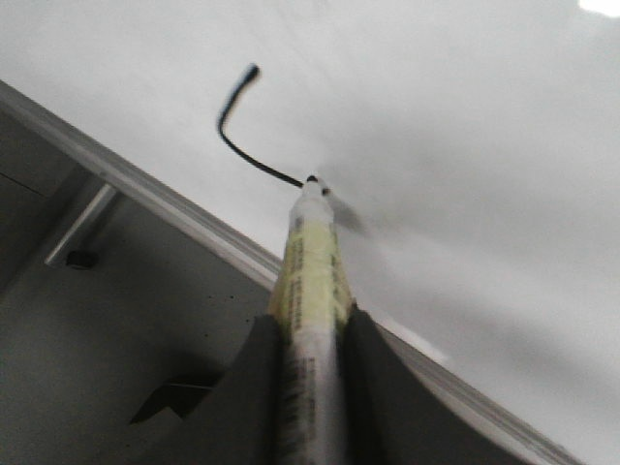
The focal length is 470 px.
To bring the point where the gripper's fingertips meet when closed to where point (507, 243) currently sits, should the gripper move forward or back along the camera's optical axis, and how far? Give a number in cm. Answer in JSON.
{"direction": "forward", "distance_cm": 3.9}

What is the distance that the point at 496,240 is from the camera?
15.7cm

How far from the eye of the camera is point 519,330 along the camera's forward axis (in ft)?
0.549

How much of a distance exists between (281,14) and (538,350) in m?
0.146

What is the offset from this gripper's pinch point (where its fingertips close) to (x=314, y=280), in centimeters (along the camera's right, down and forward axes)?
(-0.1, -1.7, 0.7)

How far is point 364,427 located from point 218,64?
0.152 m

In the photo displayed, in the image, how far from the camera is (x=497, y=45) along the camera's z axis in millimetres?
131

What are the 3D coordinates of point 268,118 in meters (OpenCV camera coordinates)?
(-0.018, -0.041, 0.187)

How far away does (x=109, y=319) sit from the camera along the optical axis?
1.160m

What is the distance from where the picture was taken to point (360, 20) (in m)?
0.148

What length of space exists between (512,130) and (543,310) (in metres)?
0.062

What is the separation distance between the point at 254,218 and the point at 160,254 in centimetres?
103.5

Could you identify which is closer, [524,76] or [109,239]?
[524,76]

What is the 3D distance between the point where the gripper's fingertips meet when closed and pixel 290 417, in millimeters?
29

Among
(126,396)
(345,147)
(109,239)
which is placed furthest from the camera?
(109,239)

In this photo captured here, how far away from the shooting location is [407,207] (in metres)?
0.170

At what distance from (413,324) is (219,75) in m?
0.127

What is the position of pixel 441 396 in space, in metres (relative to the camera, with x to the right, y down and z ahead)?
(0.053, 0.072, 0.198)

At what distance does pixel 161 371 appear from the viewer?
109.7 cm

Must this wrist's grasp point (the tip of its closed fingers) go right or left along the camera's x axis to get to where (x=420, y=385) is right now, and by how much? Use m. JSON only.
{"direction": "right", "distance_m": 0.018}

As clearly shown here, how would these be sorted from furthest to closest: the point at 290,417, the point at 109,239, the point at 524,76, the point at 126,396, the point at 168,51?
the point at 109,239, the point at 126,396, the point at 168,51, the point at 524,76, the point at 290,417

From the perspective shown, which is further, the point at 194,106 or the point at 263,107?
the point at 194,106

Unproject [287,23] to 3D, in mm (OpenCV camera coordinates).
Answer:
(-9, -68, 163)

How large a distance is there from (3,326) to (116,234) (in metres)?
0.361

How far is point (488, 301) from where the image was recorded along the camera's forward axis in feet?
0.556

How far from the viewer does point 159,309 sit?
1.142 m
